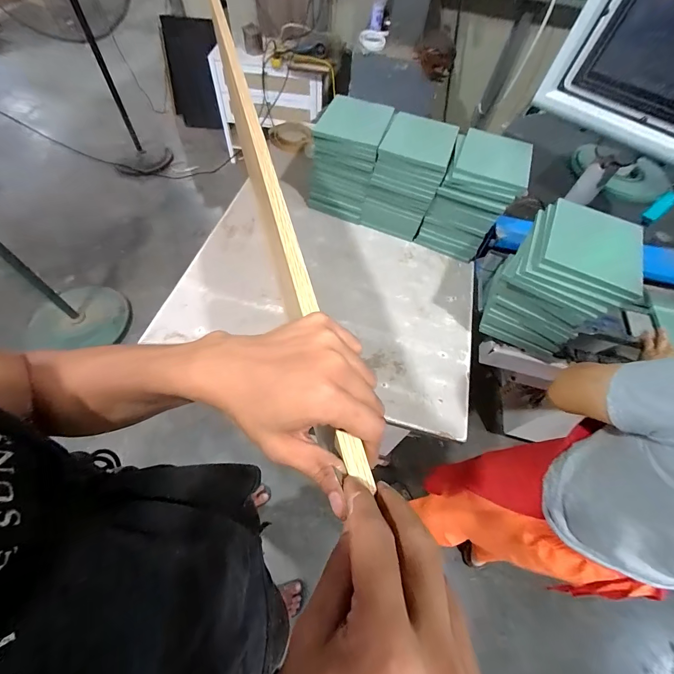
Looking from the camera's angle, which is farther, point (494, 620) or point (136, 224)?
point (136, 224)

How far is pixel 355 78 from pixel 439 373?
182.8cm

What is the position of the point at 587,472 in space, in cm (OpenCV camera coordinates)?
(38.0, 20.5, 49.2)

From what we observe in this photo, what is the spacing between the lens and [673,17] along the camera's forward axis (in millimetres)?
572

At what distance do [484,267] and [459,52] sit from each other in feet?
6.145

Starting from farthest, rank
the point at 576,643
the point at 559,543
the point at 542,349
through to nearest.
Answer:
the point at 576,643 > the point at 542,349 > the point at 559,543

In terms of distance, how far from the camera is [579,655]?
109.9 centimetres

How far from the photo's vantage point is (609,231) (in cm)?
60.3

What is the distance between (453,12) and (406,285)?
1963 millimetres

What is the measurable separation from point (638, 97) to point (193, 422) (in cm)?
159.5

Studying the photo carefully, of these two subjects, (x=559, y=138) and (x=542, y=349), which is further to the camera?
(x=559, y=138)

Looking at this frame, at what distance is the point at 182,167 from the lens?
2.409m

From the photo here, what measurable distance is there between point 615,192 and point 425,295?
80.1 centimetres

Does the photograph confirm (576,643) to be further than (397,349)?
Yes

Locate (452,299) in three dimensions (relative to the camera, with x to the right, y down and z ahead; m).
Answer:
(0.285, -0.092, 0.794)

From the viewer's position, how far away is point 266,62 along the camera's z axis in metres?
1.836

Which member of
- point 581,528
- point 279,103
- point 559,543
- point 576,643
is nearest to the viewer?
point 581,528

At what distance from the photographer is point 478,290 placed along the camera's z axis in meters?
0.852

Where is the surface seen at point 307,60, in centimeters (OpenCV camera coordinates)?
(-16.9, -156.3, 180.8)

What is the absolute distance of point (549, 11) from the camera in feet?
5.441

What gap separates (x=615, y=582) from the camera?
0.559m

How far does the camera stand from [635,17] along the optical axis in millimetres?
597

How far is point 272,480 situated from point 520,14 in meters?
2.665
